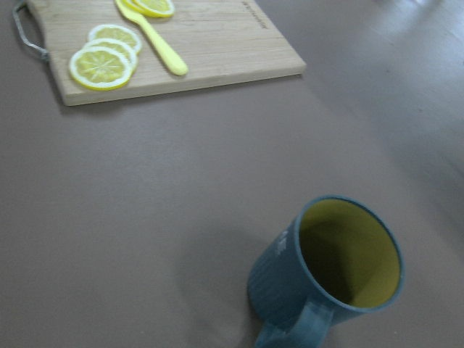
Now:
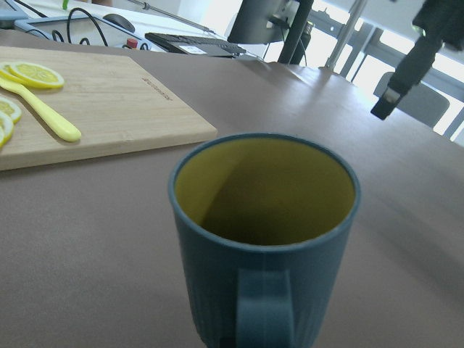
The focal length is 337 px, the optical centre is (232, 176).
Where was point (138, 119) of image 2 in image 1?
[234, 52]
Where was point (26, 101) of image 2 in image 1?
[144, 31]
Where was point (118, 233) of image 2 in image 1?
[213, 160]
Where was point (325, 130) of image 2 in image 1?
[422, 66]
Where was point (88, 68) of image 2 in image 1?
out of view
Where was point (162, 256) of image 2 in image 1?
[244, 184]
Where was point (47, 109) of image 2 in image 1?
[161, 41]
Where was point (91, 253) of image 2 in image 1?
[193, 175]
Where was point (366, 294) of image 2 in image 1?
[412, 241]
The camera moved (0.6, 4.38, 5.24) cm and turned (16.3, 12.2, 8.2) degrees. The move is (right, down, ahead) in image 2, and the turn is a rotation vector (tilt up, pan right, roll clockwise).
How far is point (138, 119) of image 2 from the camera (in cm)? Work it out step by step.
In image 1: (234, 52)
Lens distortion: small
Without the rotation = (234, 52) rotated by (-16.3, -12.2, -8.2) degrees = (153, 157)
Parallax in y = 157 - 119 = 38 px
Pixels from centre = 157 - 176 = -19 px
Depth = (focal length · move down - pixels from centre · move ahead) / parallax = (337 · 4.38 - (-19) · 5.24) / 38 = (1476.06 - (-99.56)) / 38 = 1575.62 / 38 = 41.5 cm
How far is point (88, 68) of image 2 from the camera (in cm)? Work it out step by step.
In image 1: out of view, so can't triangulate
Estimated depth ≈ 47.9 cm
